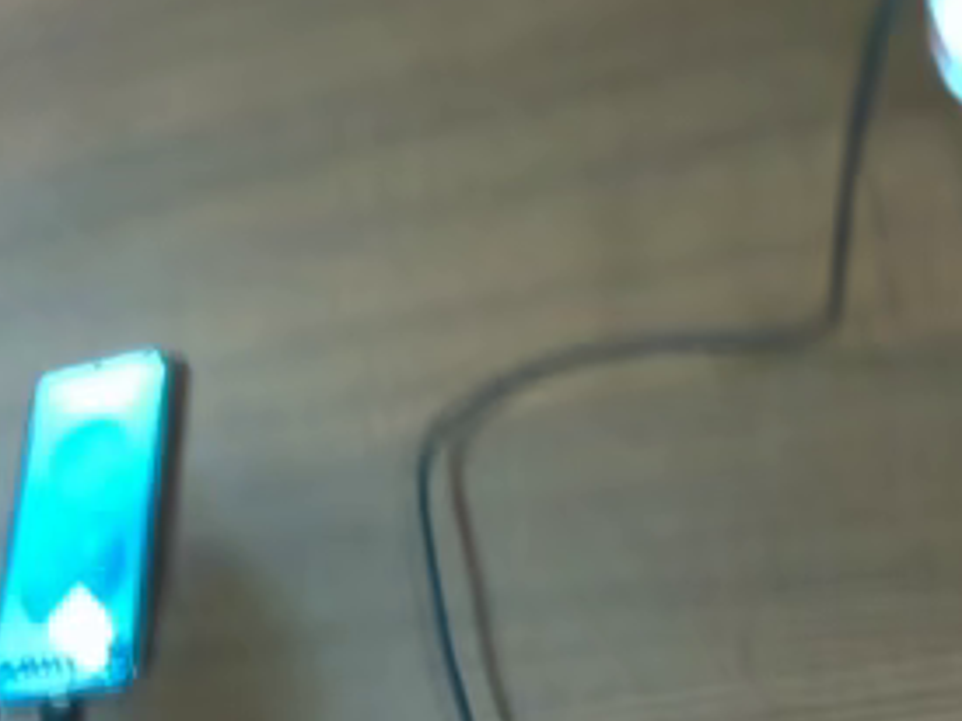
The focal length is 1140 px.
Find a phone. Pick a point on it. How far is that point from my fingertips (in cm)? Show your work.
Where the fingertips would meet: at (539, 715), depth ≈ 9.5 cm
Phone: at (75, 621), depth ≈ 44.9 cm
Ahead = object depth - fingertip depth = 44.9 - 9.5 = 35.4 cm
Right of the fingertips ≈ -18.5 cm
Down from the fingertips ≈ 9.3 cm
Total distance = √(ahead² + right² + down²) = √(35.4² + (-18.5)² + 9.3²) = 41.0 cm
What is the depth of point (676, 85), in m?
0.510
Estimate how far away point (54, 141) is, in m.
0.612
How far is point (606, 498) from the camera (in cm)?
41.9
